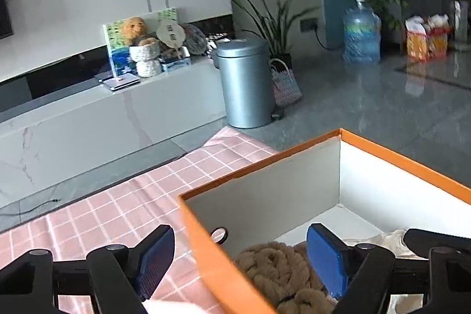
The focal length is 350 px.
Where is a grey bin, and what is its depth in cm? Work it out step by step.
Pixel: (242, 60)
Edge pixels: (239, 38), (249, 128)
Size in the image = √((249 − 239)² + (128 − 38)²) = 91 px
Real size ≈ 42.8 cm
Distance from the camera = focal length × real size ÷ size in the image = 350 × 42.8 ÷ 91 = 164.6 cm
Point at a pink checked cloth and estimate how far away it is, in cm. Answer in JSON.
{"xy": [125, 212], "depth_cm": 48.9}
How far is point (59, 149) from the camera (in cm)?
138.5
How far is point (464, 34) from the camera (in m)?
2.764
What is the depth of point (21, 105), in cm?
144.7
